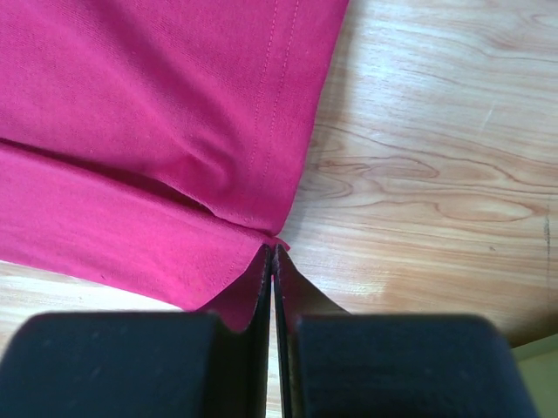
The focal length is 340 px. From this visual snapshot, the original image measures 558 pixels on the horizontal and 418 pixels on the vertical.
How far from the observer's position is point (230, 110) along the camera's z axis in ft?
0.447

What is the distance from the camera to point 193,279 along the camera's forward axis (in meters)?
0.200

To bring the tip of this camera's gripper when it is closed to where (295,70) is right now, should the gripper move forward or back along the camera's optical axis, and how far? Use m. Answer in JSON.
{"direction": "back", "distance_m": 0.024}

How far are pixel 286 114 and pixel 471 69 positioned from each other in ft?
0.226

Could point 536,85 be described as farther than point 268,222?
No

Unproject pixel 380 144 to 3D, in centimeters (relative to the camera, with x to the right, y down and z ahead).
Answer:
(4.4, -2.6, 14.2)

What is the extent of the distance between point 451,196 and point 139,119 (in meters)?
0.143

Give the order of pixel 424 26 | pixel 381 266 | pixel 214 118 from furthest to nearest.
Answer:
pixel 381 266 > pixel 214 118 > pixel 424 26

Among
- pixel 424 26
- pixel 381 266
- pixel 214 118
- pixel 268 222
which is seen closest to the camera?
pixel 424 26

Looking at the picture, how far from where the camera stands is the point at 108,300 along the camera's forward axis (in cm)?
23.3

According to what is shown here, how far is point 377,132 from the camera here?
13.8 cm

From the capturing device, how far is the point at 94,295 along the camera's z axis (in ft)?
0.757

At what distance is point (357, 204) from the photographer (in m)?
0.161

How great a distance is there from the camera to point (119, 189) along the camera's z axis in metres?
0.165

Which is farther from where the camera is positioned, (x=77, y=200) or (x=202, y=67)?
(x=77, y=200)

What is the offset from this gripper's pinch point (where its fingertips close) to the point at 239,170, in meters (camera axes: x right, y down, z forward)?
(-0.015, -0.037, 0.002)

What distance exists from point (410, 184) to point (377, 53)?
2.36 inches

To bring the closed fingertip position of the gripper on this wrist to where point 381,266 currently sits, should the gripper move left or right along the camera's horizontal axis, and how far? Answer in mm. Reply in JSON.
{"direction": "right", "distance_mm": 60}

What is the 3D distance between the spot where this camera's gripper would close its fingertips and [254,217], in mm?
22

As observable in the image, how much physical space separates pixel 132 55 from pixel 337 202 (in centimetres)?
10.6

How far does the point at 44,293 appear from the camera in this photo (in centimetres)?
23.5

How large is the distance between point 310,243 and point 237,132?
7.3cm

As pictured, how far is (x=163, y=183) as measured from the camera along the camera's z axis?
0.162m

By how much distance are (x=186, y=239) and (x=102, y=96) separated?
8.1cm

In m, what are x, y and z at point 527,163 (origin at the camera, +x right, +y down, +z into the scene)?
(0.106, -0.019, 0.140)

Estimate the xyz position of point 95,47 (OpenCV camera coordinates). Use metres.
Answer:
(-0.067, -0.060, 0.124)

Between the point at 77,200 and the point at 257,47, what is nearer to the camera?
the point at 257,47
